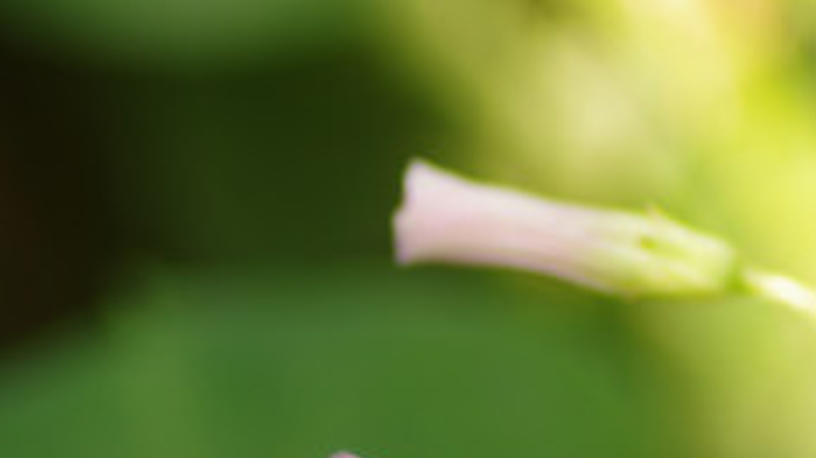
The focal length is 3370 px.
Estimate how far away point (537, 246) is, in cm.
14.2
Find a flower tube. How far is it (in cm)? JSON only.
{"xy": [555, 239], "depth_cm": 14.2}
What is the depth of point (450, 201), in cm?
14.1
